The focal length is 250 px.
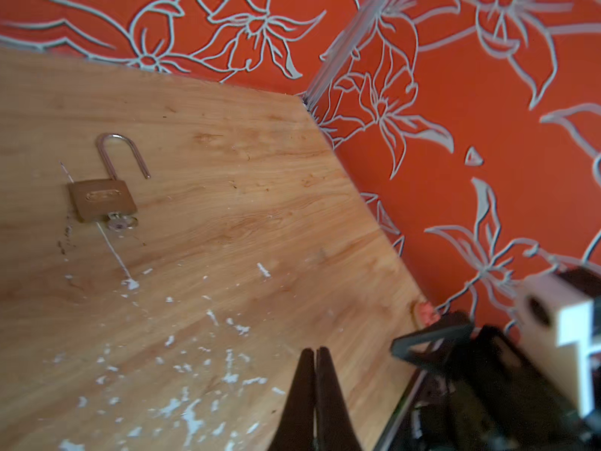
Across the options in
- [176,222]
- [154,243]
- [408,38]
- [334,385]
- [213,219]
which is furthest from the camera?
[408,38]

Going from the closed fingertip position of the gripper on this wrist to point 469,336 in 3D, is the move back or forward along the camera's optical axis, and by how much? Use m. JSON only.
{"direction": "forward", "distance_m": 0.135}

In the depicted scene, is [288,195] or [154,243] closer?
[154,243]

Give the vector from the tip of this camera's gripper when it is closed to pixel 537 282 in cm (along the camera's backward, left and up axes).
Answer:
(-6.7, -15.5, 1.2)

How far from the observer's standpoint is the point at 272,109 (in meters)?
0.649

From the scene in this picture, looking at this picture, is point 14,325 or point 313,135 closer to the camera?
point 14,325

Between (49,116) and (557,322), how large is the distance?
56.5cm

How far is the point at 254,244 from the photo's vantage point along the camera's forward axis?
0.432 meters

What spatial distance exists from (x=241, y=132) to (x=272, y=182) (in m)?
0.124

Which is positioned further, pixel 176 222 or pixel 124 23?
pixel 124 23

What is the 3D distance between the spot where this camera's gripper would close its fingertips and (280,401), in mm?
299

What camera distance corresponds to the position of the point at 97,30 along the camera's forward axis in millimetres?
419

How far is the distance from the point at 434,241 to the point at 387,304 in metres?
0.239

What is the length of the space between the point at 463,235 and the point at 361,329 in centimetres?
35.4

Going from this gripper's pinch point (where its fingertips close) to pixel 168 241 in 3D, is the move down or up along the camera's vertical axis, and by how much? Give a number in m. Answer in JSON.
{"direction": "up", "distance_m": 0.027}

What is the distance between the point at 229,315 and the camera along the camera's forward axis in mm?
357

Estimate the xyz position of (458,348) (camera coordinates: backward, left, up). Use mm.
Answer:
(-236, -151, -109)

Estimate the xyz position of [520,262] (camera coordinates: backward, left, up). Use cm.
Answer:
(-53.9, -48.9, -7.7)

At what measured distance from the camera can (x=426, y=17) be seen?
0.554 m

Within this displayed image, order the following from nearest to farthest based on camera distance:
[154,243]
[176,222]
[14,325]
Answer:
[14,325] < [154,243] < [176,222]

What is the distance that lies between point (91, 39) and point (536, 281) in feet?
2.144

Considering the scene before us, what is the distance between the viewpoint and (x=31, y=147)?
0.324 meters

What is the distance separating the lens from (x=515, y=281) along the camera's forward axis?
0.553m

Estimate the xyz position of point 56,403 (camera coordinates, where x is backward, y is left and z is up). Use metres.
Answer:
(-0.243, 0.216, -0.148)

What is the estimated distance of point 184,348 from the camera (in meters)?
0.312

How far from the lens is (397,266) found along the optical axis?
2.070 ft

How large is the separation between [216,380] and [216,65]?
0.579 meters
